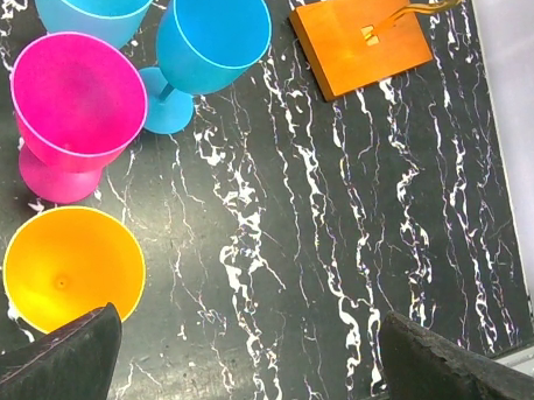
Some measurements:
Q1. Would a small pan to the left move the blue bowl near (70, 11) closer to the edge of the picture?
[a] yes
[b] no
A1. [b]

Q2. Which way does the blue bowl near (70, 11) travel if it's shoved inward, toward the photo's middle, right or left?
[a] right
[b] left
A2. [a]

